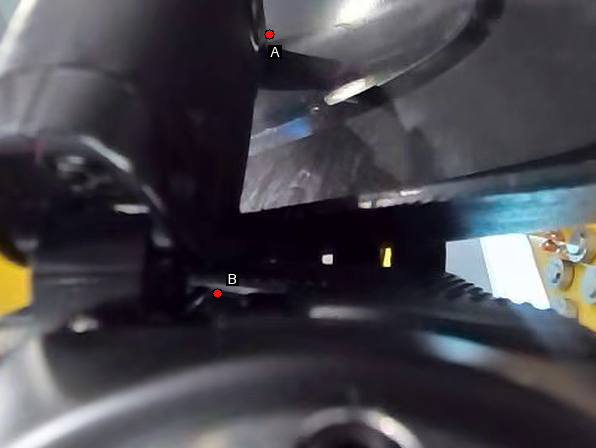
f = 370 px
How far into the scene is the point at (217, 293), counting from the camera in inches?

2.6

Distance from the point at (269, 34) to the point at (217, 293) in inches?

2.7

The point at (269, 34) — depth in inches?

3.7

